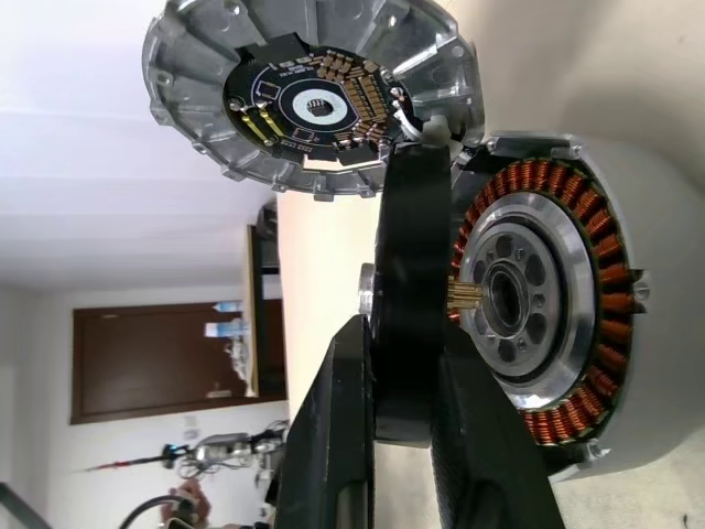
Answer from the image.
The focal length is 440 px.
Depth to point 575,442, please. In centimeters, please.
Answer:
~10 centimeters
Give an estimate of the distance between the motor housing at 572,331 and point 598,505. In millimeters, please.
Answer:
~67 millimeters
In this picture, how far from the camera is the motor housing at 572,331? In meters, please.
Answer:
~0.10 meters
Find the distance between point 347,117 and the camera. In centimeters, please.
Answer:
~13 centimeters
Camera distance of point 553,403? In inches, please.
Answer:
~4 inches
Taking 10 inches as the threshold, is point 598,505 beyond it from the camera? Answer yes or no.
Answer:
no
